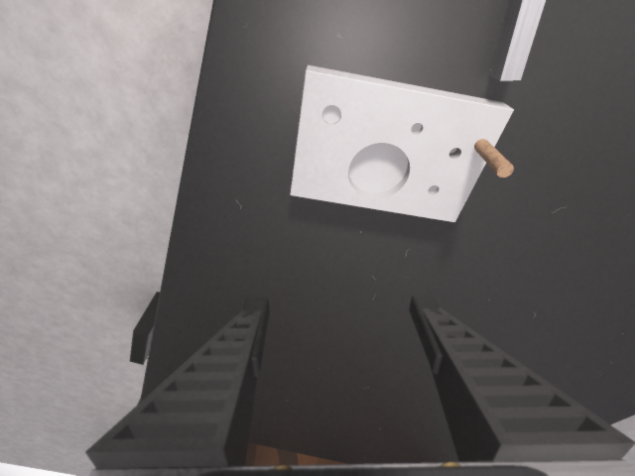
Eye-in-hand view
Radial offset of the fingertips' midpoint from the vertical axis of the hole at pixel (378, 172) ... 3.6 centimeters
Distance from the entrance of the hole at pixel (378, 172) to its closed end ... 1.0 centimeters
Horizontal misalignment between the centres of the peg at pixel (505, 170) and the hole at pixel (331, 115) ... 11.4 centimeters
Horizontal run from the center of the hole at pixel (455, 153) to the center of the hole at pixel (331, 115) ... 9.8 centimeters
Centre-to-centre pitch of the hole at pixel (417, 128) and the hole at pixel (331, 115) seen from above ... 6.3 centimeters
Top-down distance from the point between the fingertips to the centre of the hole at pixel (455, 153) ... 8.9 centimeters
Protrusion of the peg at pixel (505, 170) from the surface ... 4.3 centimeters
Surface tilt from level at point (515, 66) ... 0°
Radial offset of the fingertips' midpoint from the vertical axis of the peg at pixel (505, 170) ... 10.7 centimeters
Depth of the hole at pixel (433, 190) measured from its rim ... 0.5 centimeters
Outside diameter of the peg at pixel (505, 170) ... 1.0 centimeters
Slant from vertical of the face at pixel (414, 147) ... 90°
